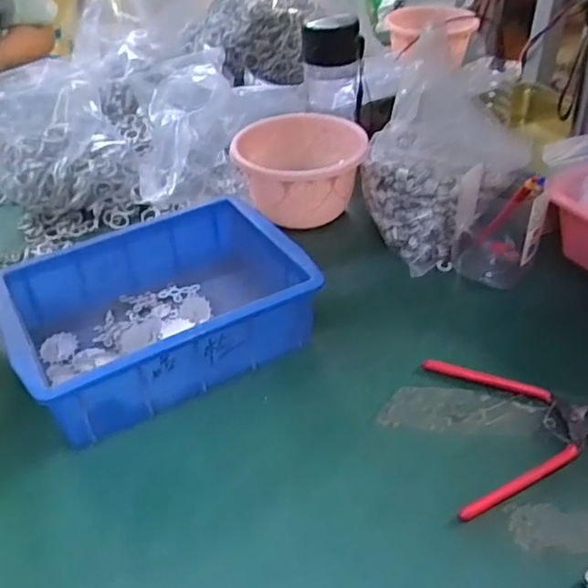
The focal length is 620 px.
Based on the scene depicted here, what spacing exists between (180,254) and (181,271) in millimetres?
20

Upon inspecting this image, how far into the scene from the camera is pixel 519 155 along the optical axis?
0.583 m

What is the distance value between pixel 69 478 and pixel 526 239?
0.425 meters

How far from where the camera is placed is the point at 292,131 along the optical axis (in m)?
0.726

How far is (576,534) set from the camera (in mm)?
401

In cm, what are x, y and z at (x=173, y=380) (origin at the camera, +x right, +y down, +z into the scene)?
(-9.4, 6.8, 48.5)

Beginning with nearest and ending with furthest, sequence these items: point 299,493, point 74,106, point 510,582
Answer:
1. point 510,582
2. point 299,493
3. point 74,106

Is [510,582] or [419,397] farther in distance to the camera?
[419,397]

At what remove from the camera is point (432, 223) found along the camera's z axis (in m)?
0.607

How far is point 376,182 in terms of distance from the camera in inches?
24.69

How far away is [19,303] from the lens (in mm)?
549

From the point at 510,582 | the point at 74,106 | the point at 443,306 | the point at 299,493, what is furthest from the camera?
the point at 74,106

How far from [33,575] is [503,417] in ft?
1.143

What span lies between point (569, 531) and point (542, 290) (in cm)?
25.5

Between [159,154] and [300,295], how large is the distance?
31.1cm

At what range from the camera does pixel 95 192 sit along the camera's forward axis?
71.7 centimetres

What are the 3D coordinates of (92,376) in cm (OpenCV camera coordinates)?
(-14.2, 5.8, 43.6)

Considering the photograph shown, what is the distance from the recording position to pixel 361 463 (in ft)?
1.462

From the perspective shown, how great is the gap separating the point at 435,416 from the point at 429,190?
0.756 ft

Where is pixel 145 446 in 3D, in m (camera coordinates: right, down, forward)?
(-0.115, 0.117, 0.476)

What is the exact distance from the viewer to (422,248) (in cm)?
61.2

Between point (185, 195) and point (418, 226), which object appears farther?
point (185, 195)

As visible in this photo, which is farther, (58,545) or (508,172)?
(508,172)
